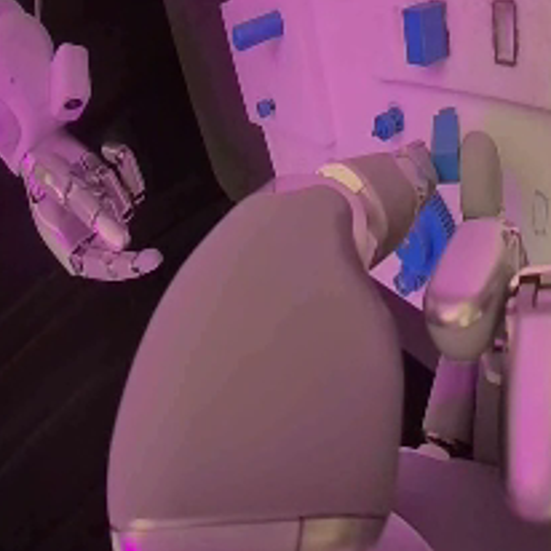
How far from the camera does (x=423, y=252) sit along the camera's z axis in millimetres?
208

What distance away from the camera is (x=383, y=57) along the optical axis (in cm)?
18.5

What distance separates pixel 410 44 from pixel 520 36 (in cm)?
4.9

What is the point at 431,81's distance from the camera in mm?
161

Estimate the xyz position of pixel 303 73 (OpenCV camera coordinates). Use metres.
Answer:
(0.016, -0.121, 0.263)

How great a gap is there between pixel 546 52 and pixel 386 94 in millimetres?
116

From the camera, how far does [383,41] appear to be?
0.585ft

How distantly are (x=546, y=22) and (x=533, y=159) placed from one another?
0.184 ft

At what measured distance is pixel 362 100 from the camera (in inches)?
9.20

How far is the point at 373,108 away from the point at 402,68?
5.1cm

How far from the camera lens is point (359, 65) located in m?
0.218

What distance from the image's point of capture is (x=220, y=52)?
0.453 meters

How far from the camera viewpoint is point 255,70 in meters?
0.336

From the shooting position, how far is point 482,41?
12.3 centimetres

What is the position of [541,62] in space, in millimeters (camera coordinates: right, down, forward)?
(98, -67, 104)

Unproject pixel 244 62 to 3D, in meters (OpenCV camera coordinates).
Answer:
(-0.039, -0.167, 0.350)
